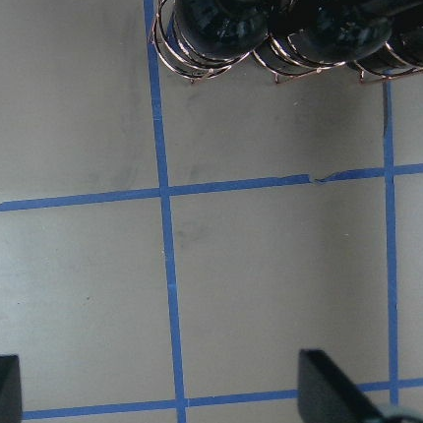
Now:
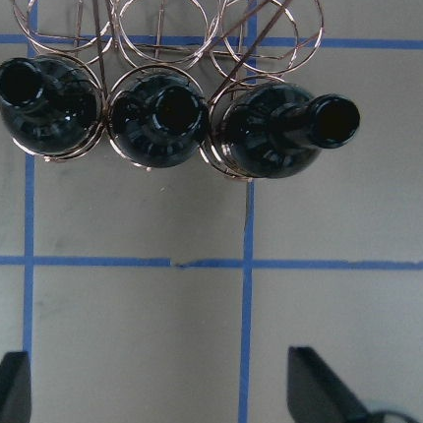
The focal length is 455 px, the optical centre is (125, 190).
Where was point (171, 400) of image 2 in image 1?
[319, 316]
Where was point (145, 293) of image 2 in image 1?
[285, 212]
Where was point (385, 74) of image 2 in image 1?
out of view
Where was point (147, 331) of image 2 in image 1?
[290, 249]
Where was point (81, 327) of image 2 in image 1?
[223, 252]
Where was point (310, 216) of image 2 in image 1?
out of view
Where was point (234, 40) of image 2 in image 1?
out of view
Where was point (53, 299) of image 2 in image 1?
[192, 228]
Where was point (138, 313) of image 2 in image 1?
[279, 233]
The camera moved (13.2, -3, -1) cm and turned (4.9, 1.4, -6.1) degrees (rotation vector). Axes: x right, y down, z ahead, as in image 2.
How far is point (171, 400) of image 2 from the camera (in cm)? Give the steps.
In image 1: (319, 316)
Lens distortion: small
Without the rotation = (319, 316) rotated by (-4.9, -1.4, 6.1) degrees = (295, 377)
Shift in x = 295 - 171 = 124 px
Pixels from centre = 295 - 125 = 170 px
Depth = (focal length * move right - pixels from centre * move ahead) / shift = (455 * 13.2 - 170 * (-1)) / 124 = (6006 - (-170)) / 124 = 6176 / 124 = 49.8 cm
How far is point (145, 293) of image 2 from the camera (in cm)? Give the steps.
In image 1: (285, 212)
Lens distortion: small
Without the rotation = (285, 212) rotated by (-4.9, -1.4, 6.1) degrees = (269, 267)
Shift in x = 269 - 145 = 124 px
Pixels from centre = 269 - 125 = 144 px
Depth = (focal length * move right - pixels from centre * move ahead) / shift = (455 * 13.2 - 144 * (-1)) / 124 = (6006 - (-144)) / 124 = 6150 / 124 = 49.6 cm
